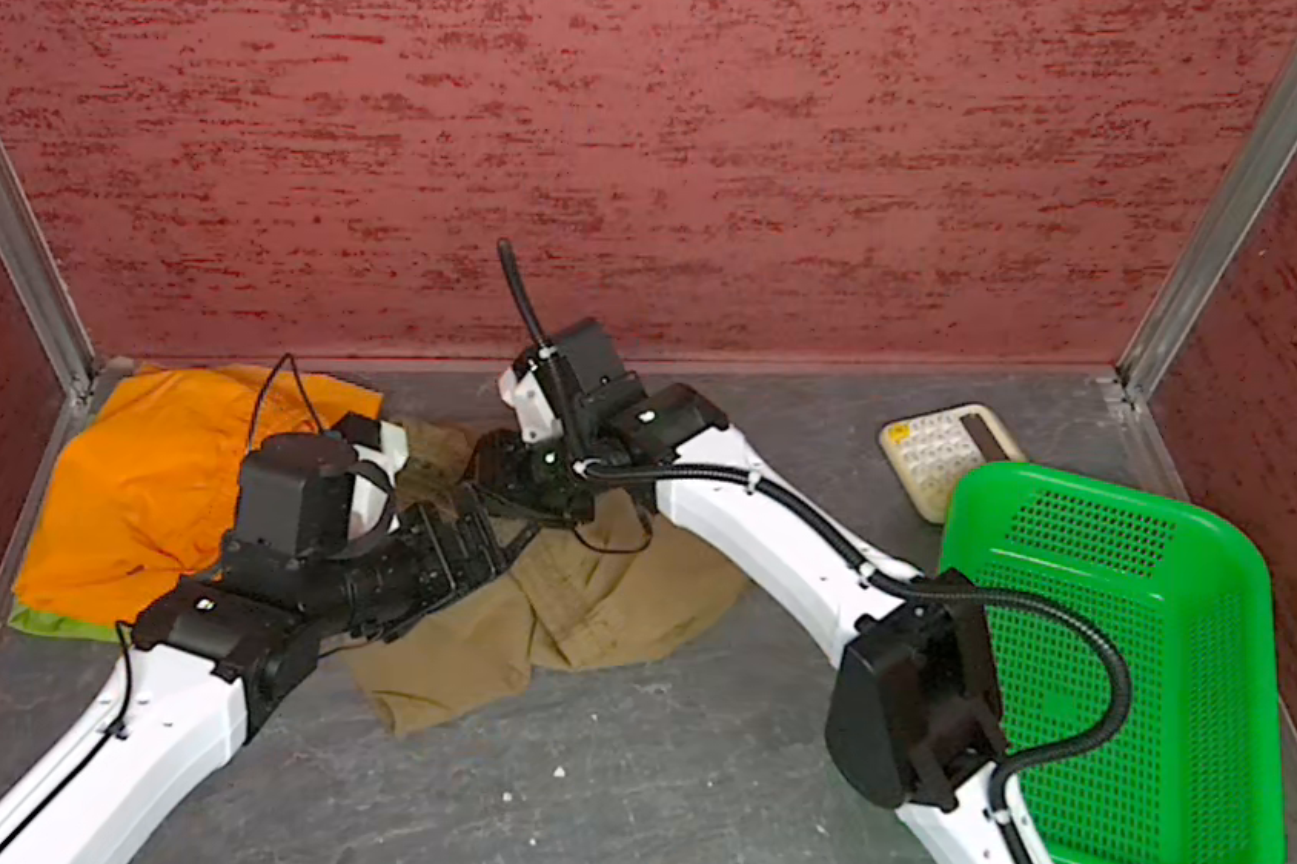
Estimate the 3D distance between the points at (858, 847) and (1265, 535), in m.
0.526
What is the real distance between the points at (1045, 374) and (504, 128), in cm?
67.1
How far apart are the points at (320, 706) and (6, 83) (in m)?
0.634
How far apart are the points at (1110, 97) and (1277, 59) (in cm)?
14.4
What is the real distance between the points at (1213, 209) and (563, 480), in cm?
74.0
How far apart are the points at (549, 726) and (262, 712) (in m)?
0.409
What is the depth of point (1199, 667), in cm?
98.2
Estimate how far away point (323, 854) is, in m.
0.891
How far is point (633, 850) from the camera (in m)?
0.897
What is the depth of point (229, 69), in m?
1.007
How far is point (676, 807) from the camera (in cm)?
92.2
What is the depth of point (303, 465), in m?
0.627
